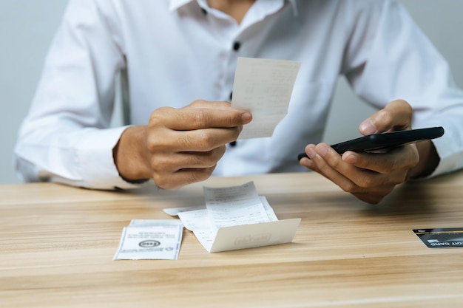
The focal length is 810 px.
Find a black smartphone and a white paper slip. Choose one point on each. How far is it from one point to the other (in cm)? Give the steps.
Black smartphone: pixel (384, 139), depth ≈ 77.1 cm
White paper slip: pixel (254, 235), depth ≈ 76.5 cm
Offset in the image plane ≈ 15.3 cm
Depth offset = 77.1 - 76.5 = 0.6 cm
Total distance = √(offset in the image plane² + depth offset²) = √(15.3² + 0.6²) = 15.3 cm
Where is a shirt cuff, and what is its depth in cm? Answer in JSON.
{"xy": [101, 160], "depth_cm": 94.2}
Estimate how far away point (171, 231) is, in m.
0.805
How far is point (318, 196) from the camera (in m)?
0.927
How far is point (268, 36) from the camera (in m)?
1.155
